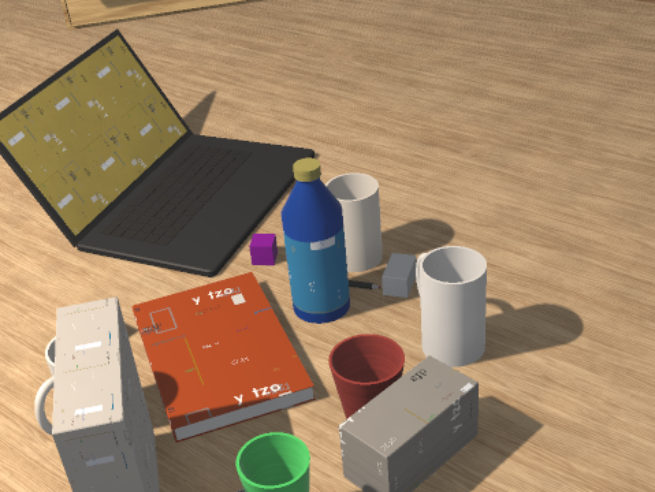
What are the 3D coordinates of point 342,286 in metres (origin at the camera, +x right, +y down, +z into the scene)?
(0.017, 0.048, 1.104)

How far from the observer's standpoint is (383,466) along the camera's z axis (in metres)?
0.853

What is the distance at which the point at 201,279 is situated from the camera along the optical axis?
1212 mm

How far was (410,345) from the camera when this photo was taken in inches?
42.30

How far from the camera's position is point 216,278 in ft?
3.975

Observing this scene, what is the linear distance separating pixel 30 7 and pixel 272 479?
164.3 cm

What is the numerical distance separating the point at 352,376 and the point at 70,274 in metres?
0.464

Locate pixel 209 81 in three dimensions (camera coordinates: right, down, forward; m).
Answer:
(-0.217, -0.304, 1.722)

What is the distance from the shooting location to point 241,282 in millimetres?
1165

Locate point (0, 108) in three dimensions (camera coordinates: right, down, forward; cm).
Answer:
(-61.1, -25.8, 171.2)

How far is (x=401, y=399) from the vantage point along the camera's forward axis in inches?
35.44

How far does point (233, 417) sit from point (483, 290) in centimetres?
29.6

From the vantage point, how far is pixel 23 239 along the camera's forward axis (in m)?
1.328

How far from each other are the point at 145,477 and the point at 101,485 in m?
0.052

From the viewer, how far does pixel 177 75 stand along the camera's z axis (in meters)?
1.757

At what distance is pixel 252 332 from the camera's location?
108.1cm

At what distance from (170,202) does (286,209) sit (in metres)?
0.349
